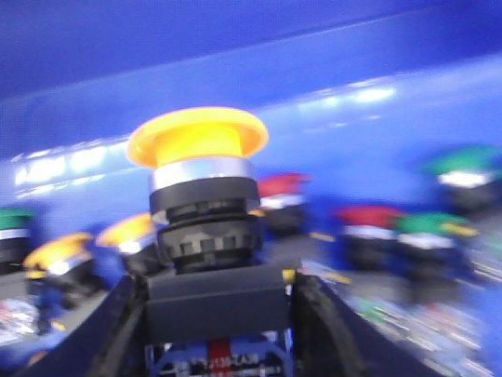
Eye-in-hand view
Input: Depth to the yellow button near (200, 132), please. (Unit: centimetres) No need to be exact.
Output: Approx. 11 centimetres
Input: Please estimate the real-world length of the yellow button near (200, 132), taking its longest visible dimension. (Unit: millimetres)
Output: Approx. 33 millimetres
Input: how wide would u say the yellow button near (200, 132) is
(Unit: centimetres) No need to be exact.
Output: Approx. 1 centimetre
